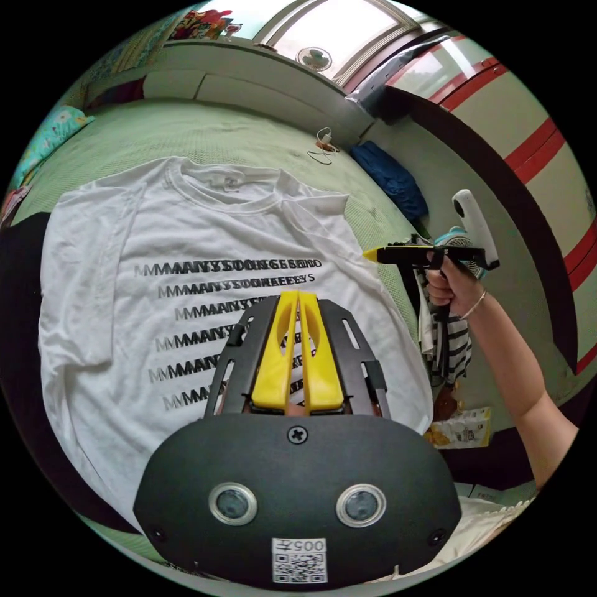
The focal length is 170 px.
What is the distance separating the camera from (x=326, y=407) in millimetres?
62

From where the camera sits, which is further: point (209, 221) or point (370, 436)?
point (209, 221)

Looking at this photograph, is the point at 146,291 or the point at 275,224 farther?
the point at 275,224

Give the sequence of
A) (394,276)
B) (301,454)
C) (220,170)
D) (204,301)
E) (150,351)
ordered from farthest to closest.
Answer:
(394,276) > (220,170) > (204,301) > (150,351) > (301,454)

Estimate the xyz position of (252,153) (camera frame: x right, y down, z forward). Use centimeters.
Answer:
(-16.4, -49.7, 44.3)

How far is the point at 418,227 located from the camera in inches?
45.70

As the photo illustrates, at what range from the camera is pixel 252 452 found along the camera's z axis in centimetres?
4.1

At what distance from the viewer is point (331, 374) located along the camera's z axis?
7.3 cm

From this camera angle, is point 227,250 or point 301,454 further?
point 227,250

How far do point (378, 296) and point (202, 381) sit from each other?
0.389 meters

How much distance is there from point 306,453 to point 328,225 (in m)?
0.443

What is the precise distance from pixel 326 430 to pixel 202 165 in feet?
1.454

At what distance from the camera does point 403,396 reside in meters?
0.321

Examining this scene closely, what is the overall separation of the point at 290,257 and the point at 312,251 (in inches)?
2.27

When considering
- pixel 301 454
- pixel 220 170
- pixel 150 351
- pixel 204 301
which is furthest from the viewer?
pixel 220 170

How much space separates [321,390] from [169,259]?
24.5 cm

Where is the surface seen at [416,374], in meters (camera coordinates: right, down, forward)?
(0.290, 0.181, 0.366)

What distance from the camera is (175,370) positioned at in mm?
158

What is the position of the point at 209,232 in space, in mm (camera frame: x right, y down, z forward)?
(-143, -108, 238)

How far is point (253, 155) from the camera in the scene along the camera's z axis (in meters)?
0.435

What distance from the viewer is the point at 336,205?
0.461m

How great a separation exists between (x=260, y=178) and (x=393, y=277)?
0.454 m

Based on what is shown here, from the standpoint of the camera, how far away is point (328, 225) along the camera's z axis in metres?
0.408
